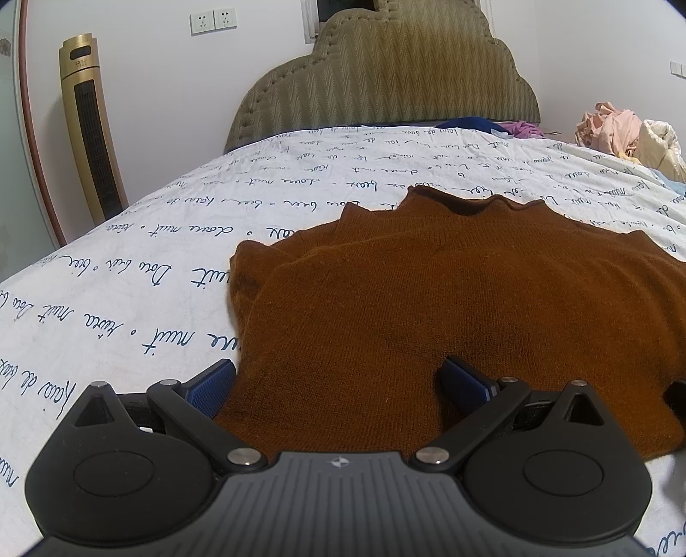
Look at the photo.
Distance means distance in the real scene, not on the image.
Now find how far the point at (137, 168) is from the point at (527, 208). 1180 mm
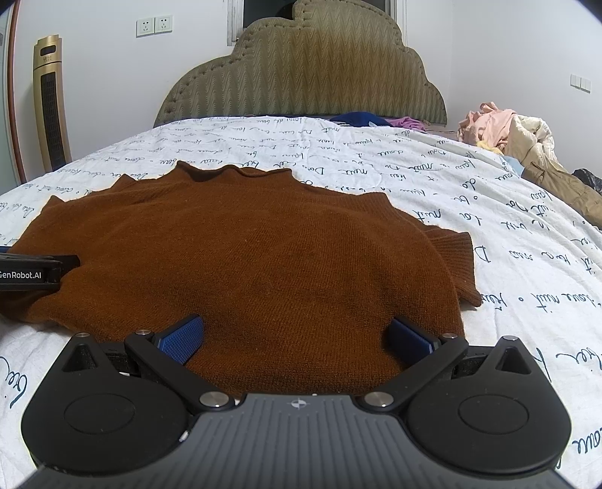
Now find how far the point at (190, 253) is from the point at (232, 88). 1266 mm
